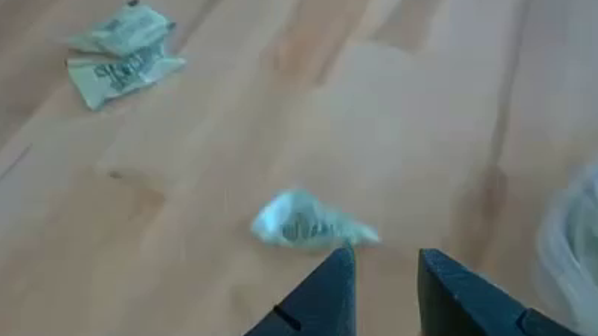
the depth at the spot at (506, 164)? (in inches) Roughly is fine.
around 10 in
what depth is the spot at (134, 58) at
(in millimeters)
around 281 mm
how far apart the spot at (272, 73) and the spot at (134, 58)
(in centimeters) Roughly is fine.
around 8 cm
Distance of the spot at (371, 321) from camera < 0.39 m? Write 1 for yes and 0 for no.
1
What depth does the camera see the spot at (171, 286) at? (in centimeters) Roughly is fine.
around 21 cm
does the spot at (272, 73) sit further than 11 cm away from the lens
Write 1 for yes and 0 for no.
1
